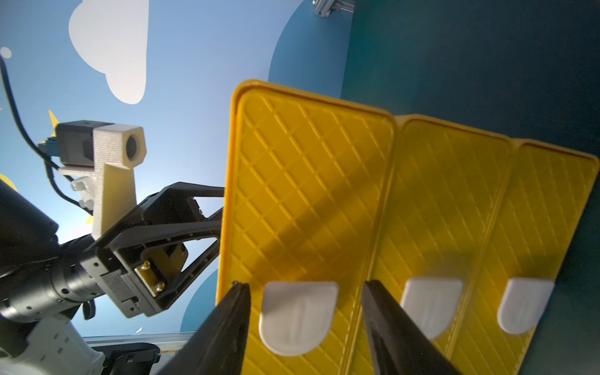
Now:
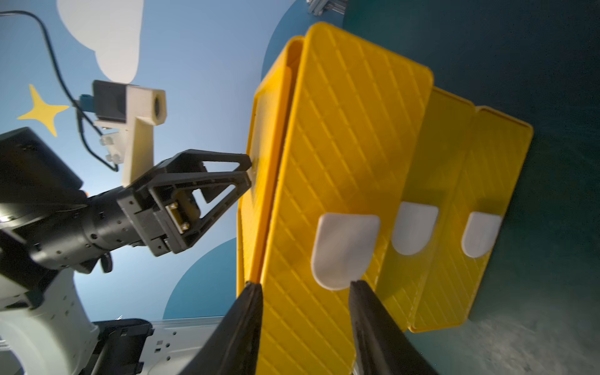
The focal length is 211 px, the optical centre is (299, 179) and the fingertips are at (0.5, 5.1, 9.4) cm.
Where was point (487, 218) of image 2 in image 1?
[532, 285]
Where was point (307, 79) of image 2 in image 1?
[244, 148]
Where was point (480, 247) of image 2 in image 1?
[523, 321]
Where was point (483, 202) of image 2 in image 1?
[527, 261]
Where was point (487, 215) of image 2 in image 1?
[532, 281]
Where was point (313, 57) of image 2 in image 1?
[248, 125]
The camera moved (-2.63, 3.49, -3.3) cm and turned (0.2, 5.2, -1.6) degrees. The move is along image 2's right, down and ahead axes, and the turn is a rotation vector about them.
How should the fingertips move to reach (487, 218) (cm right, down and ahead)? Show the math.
Same point in image 1: (532, 285)
Lens distortion: small
With the camera's turn undone = (532, 285) rotated by (-0.2, -5.2, 1.6) degrees = (491, 282)
Disparity in y = 282 - 218 = 64 px
Pixels from centre = 282 - 179 = 103 px
Depth = (focal length * move down - pixels from centre * move ahead) / disparity = (211 * 3.49 - 103 * (-3.3)) / 64 = (736.39 - (-339.9)) / 64 = 1076.29 / 64 = 16.8 cm
Right of the camera: about 15.0 cm
Down from the camera: about 2.9 cm
Offset = (right, down, depth) - fingertips = (15.0, 2.9, 16.8) - (0.5, 5.1, 9.4) = (14.5, -2.2, 7.4) cm
Is that point where the fingertips would close? no
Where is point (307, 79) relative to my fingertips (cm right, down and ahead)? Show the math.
Same point in image 1: (244, 148)
Lens distortion: small
With the camera's turn undone = (244, 148) rotated by (-0.2, -5.2, 1.6) degrees = (224, 146)
Disparity in x = 224 - 307 = -83 px
Pixels from centre = 224 - 299 = -75 px
Depth = (focal length * move right - pixels from centre * move ahead) / disparity = (211 * (-2.63) - (-75) * (-3.3)) / (-83) = (-554.93 - 247.5) / (-83) = -802.43 / (-83) = 9.7 cm
Right of the camera: about 0.4 cm
Down from the camera: about -4.3 cm
Offset = (right, down, depth) - fingertips = (0.4, -4.3, 9.7) - (0.5, 5.1, 9.4) = (-0.1, -9.4, 0.3) cm
Is that point where the fingertips would close? no
